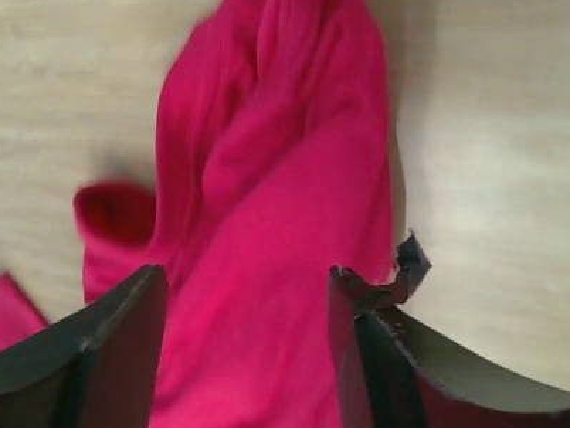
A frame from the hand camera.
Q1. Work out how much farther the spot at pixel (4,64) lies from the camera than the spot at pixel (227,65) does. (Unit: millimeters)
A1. approx. 55 millimetres

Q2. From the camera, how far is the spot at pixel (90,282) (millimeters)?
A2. approx. 286 millimetres

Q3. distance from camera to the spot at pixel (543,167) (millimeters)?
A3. approx. 192 millimetres

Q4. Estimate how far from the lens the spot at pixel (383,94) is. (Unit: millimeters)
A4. approx. 180 millimetres

